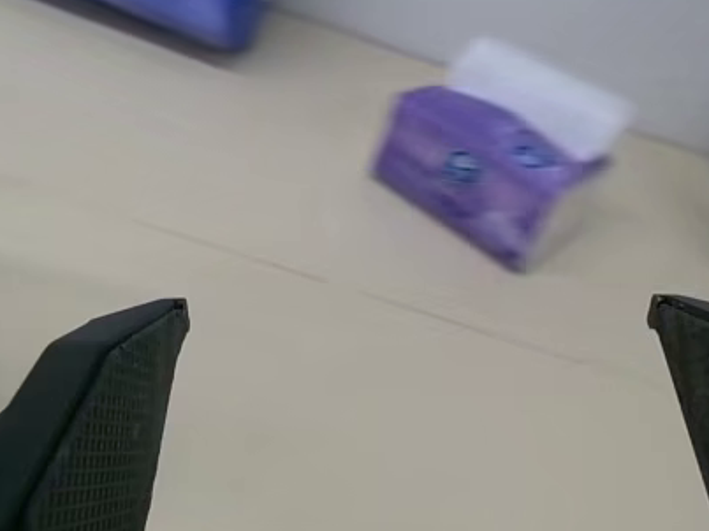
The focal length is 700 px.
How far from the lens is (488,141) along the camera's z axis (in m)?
0.404

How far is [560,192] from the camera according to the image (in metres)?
0.382

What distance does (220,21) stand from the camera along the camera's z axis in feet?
1.553

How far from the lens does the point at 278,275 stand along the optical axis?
334 millimetres

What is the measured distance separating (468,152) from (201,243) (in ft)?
0.551

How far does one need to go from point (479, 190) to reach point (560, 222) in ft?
0.170

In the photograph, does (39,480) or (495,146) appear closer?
(39,480)

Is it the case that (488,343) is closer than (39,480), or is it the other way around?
(39,480)

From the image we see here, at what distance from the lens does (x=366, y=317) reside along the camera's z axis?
330mm

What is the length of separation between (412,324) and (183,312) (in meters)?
0.240

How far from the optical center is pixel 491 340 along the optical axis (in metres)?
0.346

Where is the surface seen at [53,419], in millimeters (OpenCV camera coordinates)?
(-29, 15, 66)

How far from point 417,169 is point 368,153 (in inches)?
2.24

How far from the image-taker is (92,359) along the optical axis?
7.5cm

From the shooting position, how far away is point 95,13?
1.721 feet

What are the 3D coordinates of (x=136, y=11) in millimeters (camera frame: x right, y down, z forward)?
(-151, -177, 476)

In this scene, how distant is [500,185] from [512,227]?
2.5cm

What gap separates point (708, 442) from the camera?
0.089 meters

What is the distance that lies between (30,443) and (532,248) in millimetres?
360

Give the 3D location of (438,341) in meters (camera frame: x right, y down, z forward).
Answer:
(0.040, 0.036, 0.332)
